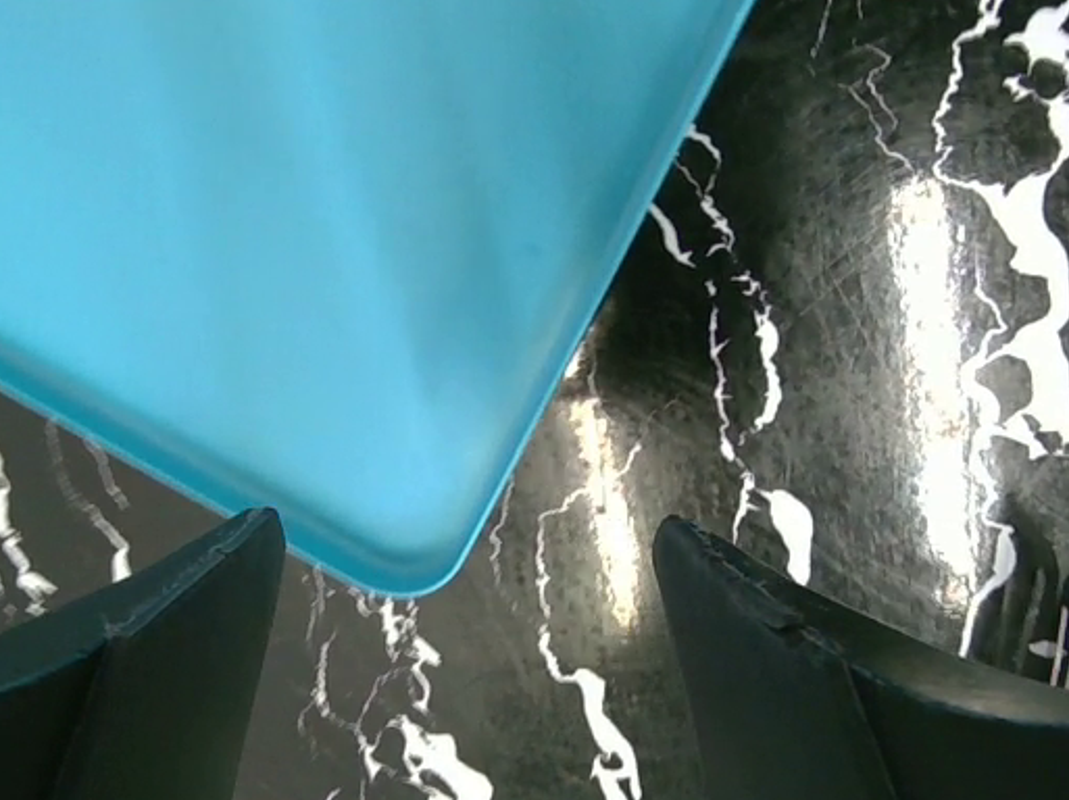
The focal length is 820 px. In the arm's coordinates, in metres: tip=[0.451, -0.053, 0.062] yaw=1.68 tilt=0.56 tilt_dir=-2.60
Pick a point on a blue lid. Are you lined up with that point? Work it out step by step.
Blue lid: pixel (276, 201)
Spot straight below the gripper: (526, 433)
Offset right in the picture: about -0.063 m
Offset up in the picture: about 0.052 m
Picture right, in the arm's axes = (cos(yaw), sin(yaw)) = (cos(1.68), sin(1.68)) = (-0.109, 0.994)
Picture up, in the arm's axes = (-sin(yaw), cos(yaw)) = (-0.994, -0.109)
Move = offset right * picture right + offset up * picture up = -0.063 * (-0.109, 0.994) + 0.052 * (-0.994, -0.109) = (-0.045, -0.068) m
New position = tip + move = (0.451, -0.053) + (-0.045, -0.068) = (0.406, -0.121) m
Distance to move = sqrt((-0.045)^2 + (-0.068)^2) = 0.082 m
Lined up (within 0.02 m)? 0.082 >= 0.02, so no
